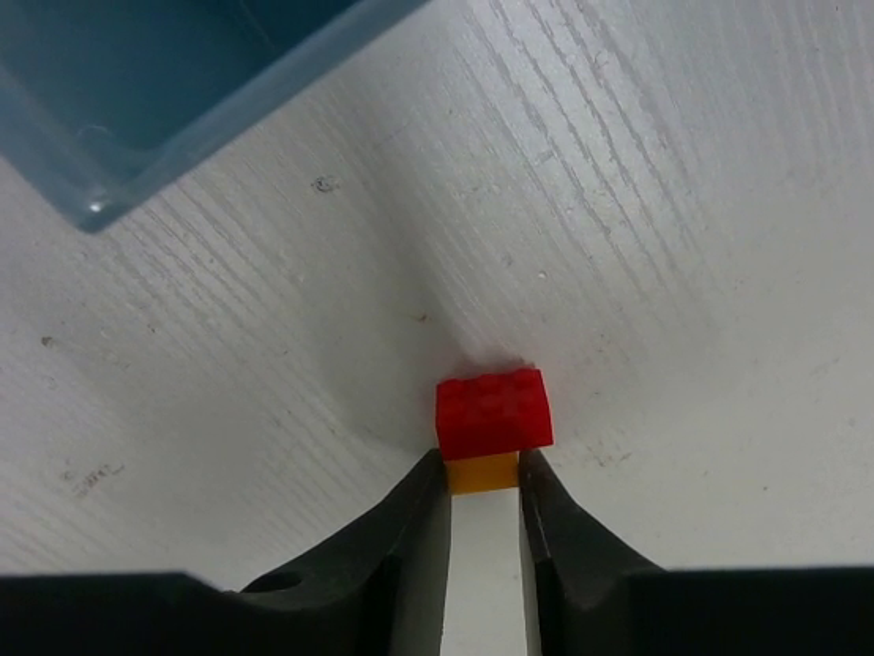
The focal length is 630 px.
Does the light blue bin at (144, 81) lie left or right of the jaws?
The light blue bin at (144, 81)? left.
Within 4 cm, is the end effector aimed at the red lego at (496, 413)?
Yes.
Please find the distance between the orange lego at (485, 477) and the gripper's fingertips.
I'd put it at 0.7 cm.
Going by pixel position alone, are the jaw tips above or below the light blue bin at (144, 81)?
In the photo, the jaw tips are below the light blue bin at (144, 81).
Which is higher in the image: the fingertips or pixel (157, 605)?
The fingertips are higher in the image.
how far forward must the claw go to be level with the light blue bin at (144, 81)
Estimated 2.2 cm.
